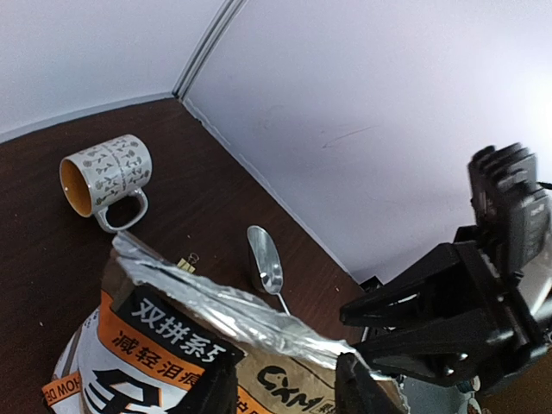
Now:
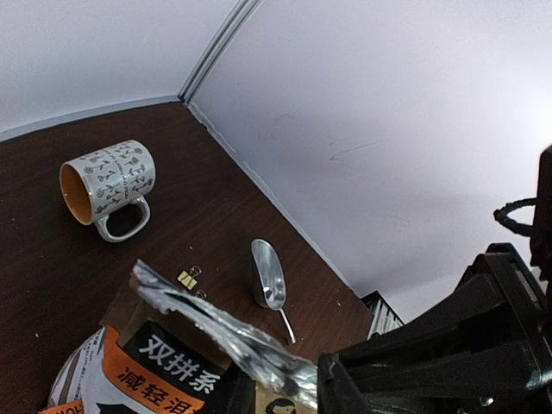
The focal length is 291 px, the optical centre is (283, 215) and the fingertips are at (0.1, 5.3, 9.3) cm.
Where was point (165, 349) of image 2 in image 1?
[156, 313]
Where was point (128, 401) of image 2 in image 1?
[123, 365]
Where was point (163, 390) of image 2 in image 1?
[156, 353]
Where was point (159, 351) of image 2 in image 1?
[150, 314]
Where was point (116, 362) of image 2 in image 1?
[110, 327]
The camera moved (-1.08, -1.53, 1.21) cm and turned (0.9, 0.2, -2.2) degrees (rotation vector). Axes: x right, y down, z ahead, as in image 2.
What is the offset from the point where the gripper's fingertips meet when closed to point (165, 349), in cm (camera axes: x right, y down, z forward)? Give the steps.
In image 1: (156, 313)
Lens distortion: too large to triangulate
Depth by eye ≈ 10.2 cm
Right of the camera ≈ -4.8 cm
Down from the camera ≈ 5.4 cm
From the fingertips = (right, down, depth) − fingertips = (-4.8, 5.4, 10.2) − (0.1, 5.3, 9.3) = (-4.9, 0.1, 0.9) cm
Between the fingers? maybe
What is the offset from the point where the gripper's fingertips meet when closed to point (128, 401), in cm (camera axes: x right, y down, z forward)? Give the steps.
In image 1: (123, 365)
Lens distortion: too large to triangulate
Depth by eye ≈ 11.1 cm
Right of the camera ≈ -7.7 cm
Down from the camera ≈ 9.3 cm
From the fingertips = (right, down, depth) − fingertips = (-7.7, 9.3, 11.1) − (0.1, 5.3, 9.3) = (-7.8, 4.0, 1.8) cm
Between the fingers? no
